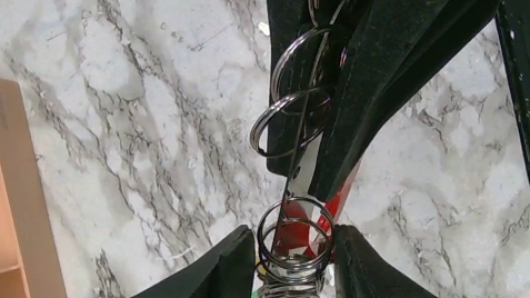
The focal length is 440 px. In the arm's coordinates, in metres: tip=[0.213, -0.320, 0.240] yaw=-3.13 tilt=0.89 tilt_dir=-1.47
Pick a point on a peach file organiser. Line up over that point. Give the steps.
Peach file organiser: at (8, 269)
Going straight down, the gripper lands at: (294, 235)
Offset right in the image ≈ -0.263 m
Offset up in the image ≈ -0.051 m
Image right, in the arm's axes = (cos(yaw), sin(yaw)) = (cos(-3.13), sin(-3.13)) = (-1.000, -0.012)
Image up, in the arm's axes = (-sin(yaw), cos(yaw)) = (0.012, -1.000)
Move = offset right × image right + offset up × image up = -0.263 × (-1.000, -0.012) + (-0.051) × (0.012, -1.000) = (0.262, 0.054) m
Target = tip + move = (0.213, -0.320) + (0.262, 0.054) = (0.475, -0.266) m
Distance to move = √(0.262² + 0.054²) = 0.268 m
Already lined up (within 0.02 m)? 0.268 ≥ 0.02, so no
